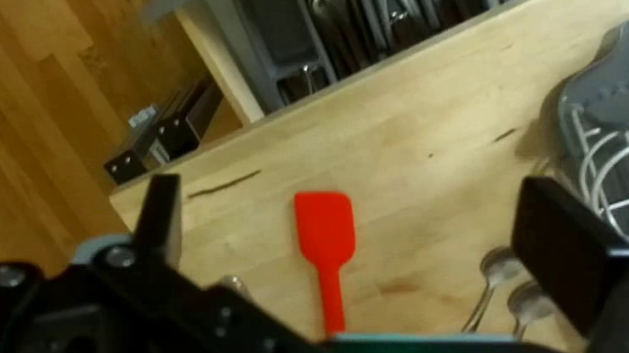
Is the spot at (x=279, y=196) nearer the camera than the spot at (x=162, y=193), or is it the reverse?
spot at (x=162, y=193)
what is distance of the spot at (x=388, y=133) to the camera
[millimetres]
586
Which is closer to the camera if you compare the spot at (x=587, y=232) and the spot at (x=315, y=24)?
spot at (x=587, y=232)
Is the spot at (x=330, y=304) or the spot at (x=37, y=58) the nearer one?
spot at (x=330, y=304)
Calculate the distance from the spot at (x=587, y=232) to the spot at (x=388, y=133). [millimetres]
451
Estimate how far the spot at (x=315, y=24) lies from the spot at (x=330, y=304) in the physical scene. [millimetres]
307
